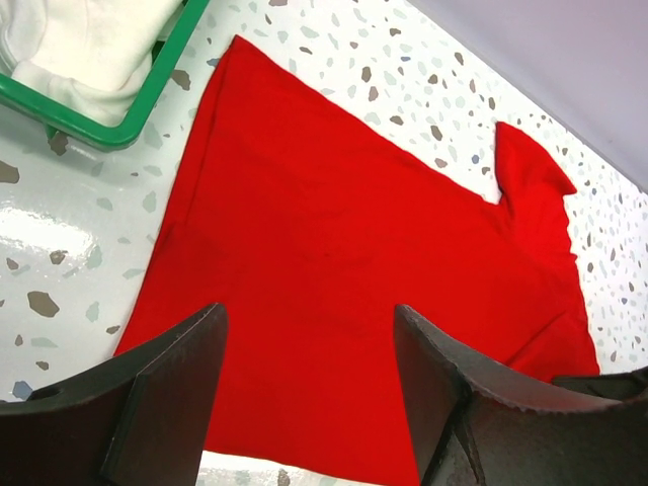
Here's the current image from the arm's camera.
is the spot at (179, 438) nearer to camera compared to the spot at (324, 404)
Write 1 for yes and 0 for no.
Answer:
1
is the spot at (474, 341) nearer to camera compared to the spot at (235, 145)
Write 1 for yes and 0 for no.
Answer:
0
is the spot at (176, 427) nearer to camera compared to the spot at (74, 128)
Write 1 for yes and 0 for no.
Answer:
1
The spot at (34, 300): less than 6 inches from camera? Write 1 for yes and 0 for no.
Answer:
0
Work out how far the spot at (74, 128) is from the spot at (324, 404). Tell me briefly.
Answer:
11.2 inches or so.
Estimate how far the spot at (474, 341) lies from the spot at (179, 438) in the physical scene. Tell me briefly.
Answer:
Roughly 16.5 inches.
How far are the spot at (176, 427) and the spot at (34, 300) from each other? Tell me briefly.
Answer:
Close to 9.0 inches.
